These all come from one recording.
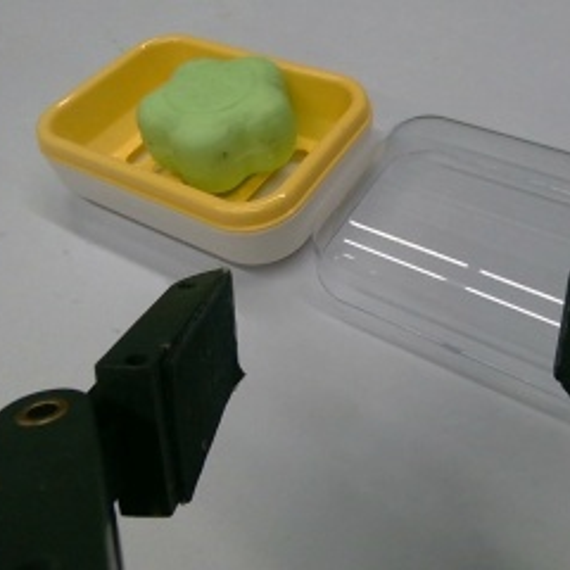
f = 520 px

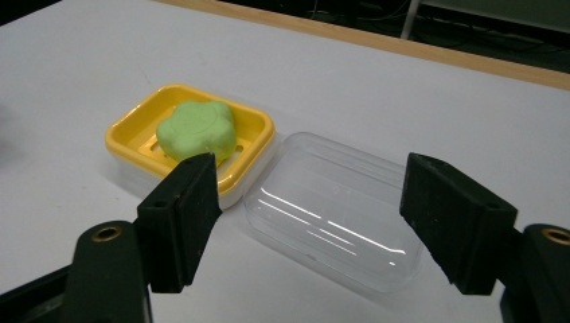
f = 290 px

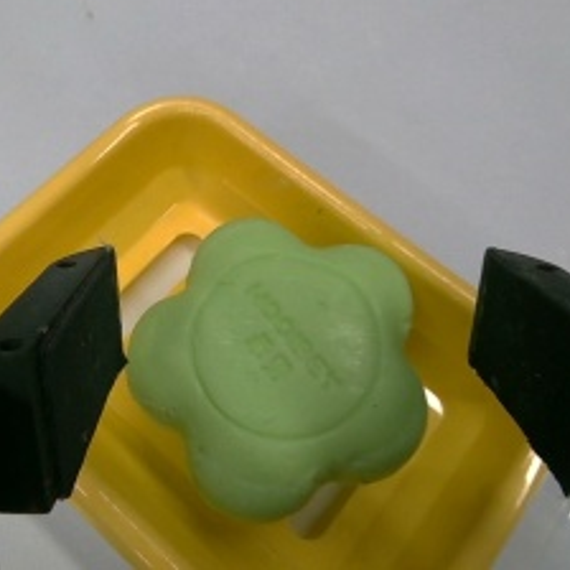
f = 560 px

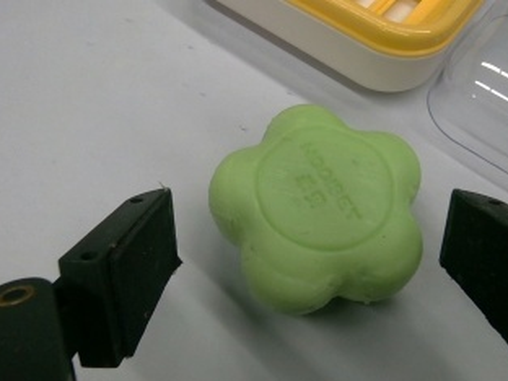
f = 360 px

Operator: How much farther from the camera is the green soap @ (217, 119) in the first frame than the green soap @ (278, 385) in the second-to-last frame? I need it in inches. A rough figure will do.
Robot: 4 inches
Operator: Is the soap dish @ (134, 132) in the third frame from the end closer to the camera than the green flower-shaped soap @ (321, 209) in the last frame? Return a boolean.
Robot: false
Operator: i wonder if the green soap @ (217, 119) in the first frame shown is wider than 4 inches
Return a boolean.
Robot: false
